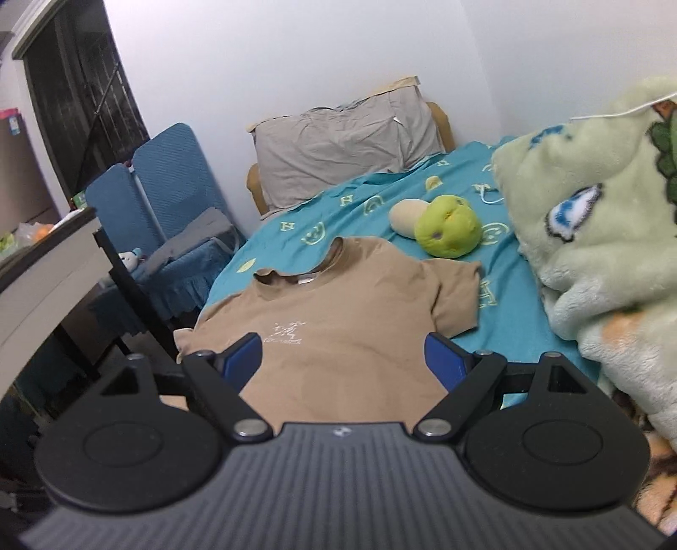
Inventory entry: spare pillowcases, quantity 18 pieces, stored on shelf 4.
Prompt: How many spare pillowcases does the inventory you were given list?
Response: 18 pieces

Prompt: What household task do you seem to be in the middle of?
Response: Folding or arranging laundry

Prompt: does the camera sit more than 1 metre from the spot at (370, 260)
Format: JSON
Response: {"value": false}

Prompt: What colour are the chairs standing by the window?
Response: Blue

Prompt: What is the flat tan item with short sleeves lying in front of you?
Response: It is a T-shirt.

